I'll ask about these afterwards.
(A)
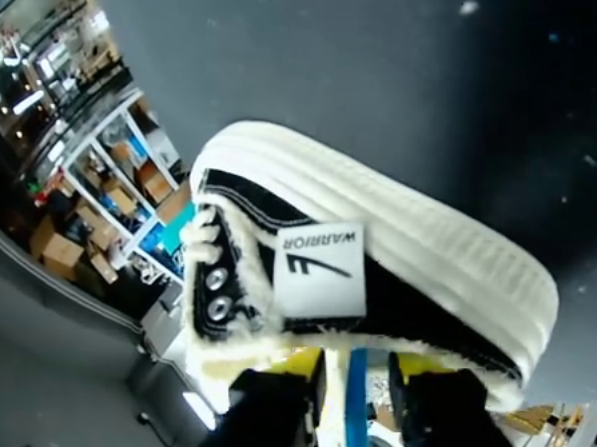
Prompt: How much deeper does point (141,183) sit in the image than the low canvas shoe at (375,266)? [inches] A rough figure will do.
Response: That's about 95 inches.

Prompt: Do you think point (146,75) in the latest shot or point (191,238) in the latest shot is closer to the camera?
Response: Point (191,238) in the latest shot is closer.

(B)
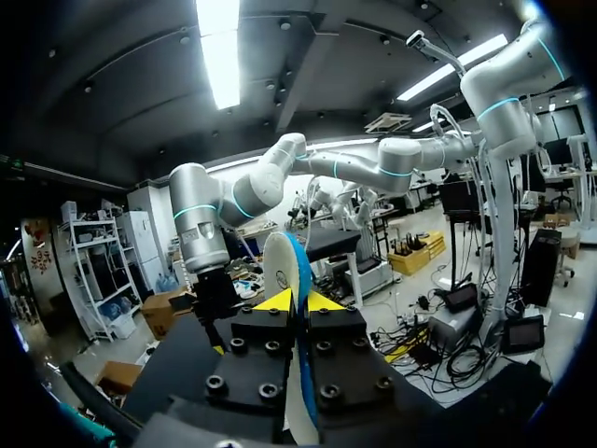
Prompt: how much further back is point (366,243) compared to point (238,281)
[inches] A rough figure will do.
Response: About 21 inches further away.

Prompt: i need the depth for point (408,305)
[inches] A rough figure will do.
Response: That's 58 inches.

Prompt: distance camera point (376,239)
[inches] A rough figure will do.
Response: Maybe 89 inches.

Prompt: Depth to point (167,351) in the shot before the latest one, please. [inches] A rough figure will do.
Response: I'd say 140 inches.

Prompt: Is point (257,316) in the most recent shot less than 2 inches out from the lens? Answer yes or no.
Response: No.

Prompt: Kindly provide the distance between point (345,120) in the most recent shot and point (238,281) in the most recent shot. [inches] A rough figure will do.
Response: Estimated: 198 inches.

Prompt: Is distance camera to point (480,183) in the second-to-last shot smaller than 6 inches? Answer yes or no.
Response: Yes.

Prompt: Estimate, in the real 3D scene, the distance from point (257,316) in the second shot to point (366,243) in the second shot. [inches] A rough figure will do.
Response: approx 84 inches

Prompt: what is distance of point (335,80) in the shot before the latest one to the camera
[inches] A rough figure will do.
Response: Around 4 inches.

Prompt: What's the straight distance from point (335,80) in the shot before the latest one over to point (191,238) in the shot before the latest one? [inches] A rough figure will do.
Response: About 4 inches apart.

